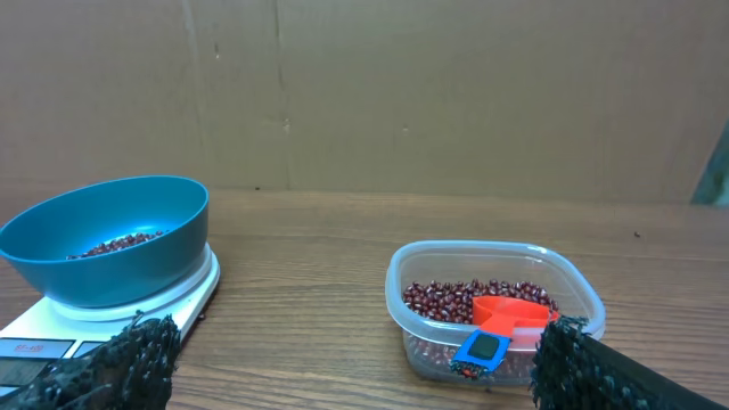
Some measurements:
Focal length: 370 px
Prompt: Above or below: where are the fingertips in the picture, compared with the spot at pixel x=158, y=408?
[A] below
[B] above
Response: B

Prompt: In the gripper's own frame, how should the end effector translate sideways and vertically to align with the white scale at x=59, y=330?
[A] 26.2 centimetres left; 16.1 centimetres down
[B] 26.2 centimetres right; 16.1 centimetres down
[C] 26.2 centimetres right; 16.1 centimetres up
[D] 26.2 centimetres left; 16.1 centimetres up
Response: A

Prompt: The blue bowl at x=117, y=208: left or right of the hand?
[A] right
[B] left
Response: B

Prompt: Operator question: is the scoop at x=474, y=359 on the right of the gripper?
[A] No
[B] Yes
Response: B

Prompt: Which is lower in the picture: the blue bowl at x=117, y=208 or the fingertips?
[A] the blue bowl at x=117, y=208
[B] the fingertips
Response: B

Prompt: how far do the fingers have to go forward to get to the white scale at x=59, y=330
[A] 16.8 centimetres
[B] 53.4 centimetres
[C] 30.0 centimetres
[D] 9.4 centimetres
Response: A

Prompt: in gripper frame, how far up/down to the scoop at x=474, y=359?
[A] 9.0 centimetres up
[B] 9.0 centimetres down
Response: B

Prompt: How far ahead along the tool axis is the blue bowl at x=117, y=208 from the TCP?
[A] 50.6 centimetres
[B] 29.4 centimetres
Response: B

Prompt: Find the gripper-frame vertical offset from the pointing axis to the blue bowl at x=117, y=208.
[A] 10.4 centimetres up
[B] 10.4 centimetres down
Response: B

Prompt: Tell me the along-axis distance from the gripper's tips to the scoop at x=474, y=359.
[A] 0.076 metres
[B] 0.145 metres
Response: A

